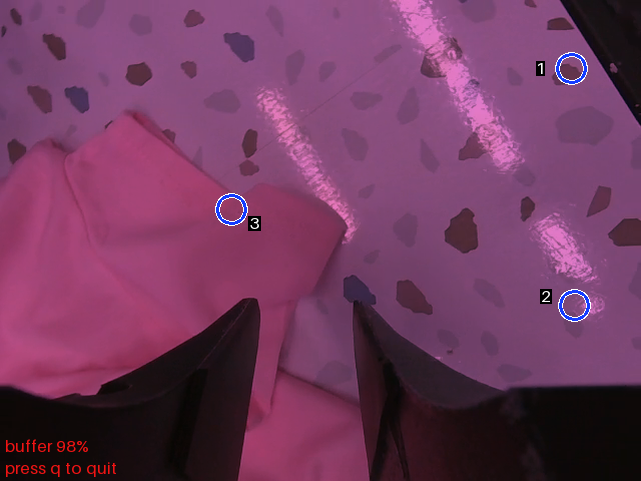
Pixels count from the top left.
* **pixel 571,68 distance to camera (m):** 0.159
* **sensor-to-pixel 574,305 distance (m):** 0.169
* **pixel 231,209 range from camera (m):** 0.188
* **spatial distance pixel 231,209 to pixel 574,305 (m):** 0.161
